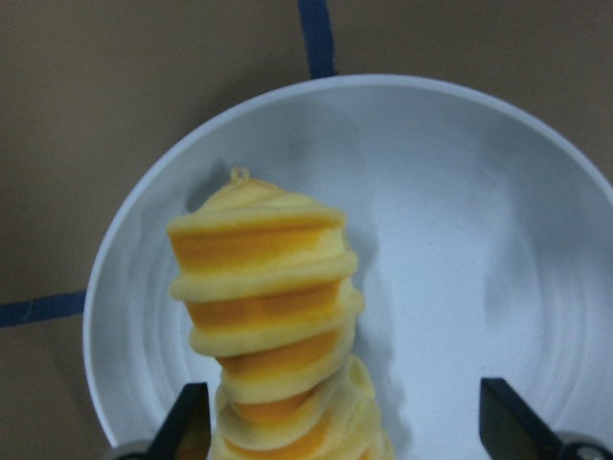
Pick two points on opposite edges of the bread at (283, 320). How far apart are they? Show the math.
Actual span ~ 5.5 cm
Edge pixels: (190, 338), (363, 305)
Span in pixels = sqrt((363 - 190)**2 + (338 - 305)**2) = 176 px
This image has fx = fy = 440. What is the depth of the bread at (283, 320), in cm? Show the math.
Distance from the camera = focal length * actual span / span in pixels = 440 * 5.5 / 176 = 13.8 cm
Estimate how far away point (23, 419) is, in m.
0.197
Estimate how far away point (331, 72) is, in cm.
15.6
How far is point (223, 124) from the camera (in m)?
0.136
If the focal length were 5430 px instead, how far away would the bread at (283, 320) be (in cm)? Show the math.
Distance from the camera = focal length * actual span / span in pixels = 5430 * 5.5 / 176 = 169.7 cm
